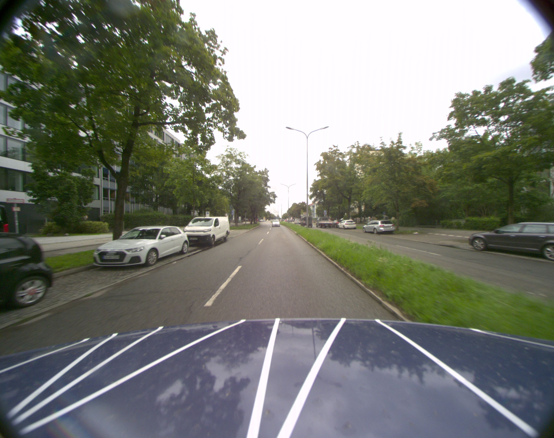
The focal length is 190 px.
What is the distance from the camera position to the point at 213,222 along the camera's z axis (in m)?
13.2

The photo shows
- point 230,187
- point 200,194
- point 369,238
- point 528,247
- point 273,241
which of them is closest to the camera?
point 528,247

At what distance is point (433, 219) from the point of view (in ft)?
95.9

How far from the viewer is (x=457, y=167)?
11.4 m

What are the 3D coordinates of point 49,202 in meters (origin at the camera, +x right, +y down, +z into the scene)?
(-21.54, -1.73, 18.32)

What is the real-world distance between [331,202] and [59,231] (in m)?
46.6

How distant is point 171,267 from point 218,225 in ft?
22.3

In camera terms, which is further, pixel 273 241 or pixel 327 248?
pixel 273 241

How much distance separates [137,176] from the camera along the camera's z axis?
9306mm

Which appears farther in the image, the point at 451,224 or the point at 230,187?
the point at 230,187

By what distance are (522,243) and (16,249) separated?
15.4m

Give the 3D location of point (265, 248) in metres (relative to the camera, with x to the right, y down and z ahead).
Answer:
(-0.70, 1.57, 11.26)

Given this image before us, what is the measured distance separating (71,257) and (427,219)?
39616 mm

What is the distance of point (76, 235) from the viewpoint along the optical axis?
1867 centimetres

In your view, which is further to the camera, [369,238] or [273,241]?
[369,238]

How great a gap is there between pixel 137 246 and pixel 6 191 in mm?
25285

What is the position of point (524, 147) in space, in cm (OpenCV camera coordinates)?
(1173, -350, 925)

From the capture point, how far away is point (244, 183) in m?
32.0

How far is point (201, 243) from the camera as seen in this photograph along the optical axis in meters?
11.9

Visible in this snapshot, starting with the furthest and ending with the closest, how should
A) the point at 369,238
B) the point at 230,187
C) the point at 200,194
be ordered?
the point at 230,187
the point at 200,194
the point at 369,238

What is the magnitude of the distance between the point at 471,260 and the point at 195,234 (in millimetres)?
13568

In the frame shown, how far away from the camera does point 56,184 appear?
60.0 feet

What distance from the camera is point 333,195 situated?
44676 millimetres
